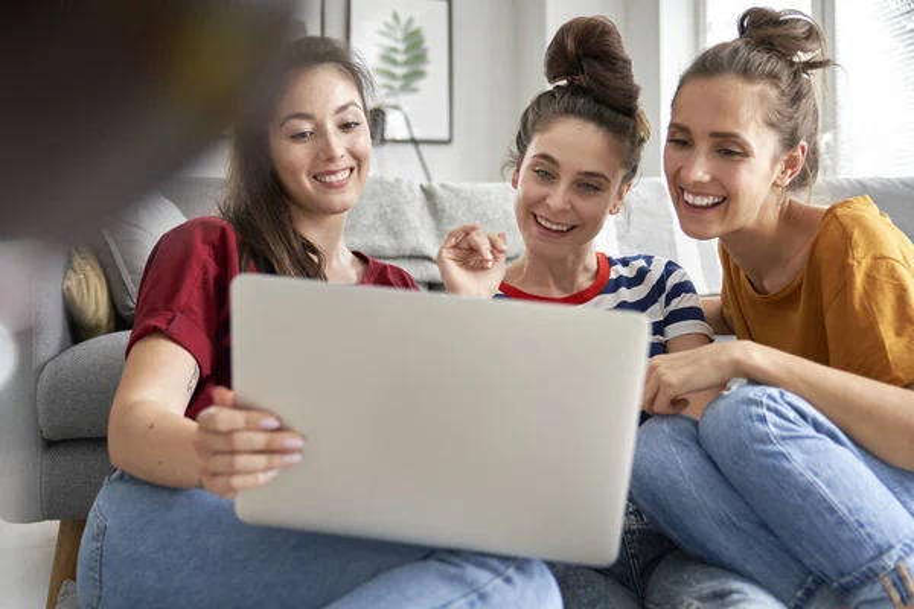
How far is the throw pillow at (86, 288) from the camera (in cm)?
203.3
